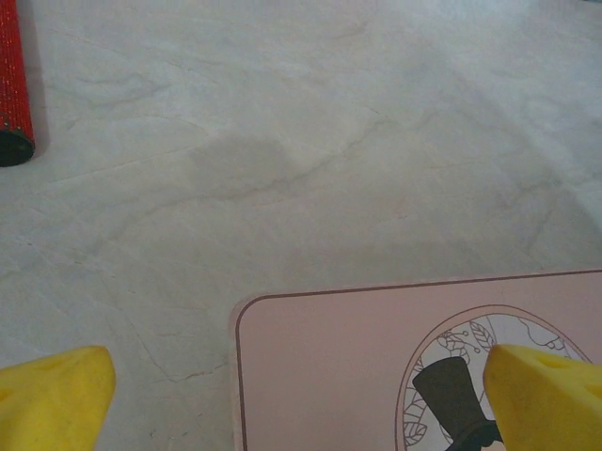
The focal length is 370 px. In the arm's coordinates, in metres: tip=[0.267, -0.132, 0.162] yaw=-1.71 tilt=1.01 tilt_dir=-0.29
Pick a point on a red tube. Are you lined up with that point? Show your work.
Red tube: at (17, 146)
Going straight down, the gripper lands at: (263, 393)
Offset right in the image ≈ -0.159 m
Offset up in the image ≈ 0.152 m
Image right, in the arm's axes = (cos(yaw), sin(yaw)) = (cos(-1.71), sin(-1.71)) = (-0.139, -0.990)
Image up, in the arm's axes = (-sin(yaw), cos(yaw)) = (0.990, -0.139)
Move = offset right × image right + offset up × image up = -0.159 × (-0.139, -0.990) + 0.152 × (0.990, -0.139) = (0.173, 0.136) m
New position = tip + move = (0.267, -0.132) + (0.173, 0.136) = (0.440, 0.004) m
Length of the move = √(0.173² + 0.136²) = 0.220 m
Lined up (within 0.02 m)? 0.220 ≥ 0.02, so no
